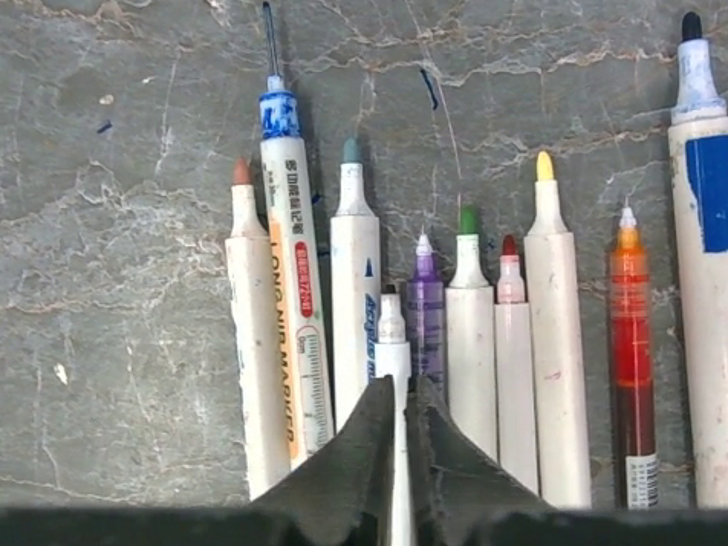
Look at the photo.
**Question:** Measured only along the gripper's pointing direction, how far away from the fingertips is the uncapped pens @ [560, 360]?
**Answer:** 0.5 in

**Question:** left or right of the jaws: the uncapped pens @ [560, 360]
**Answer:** right

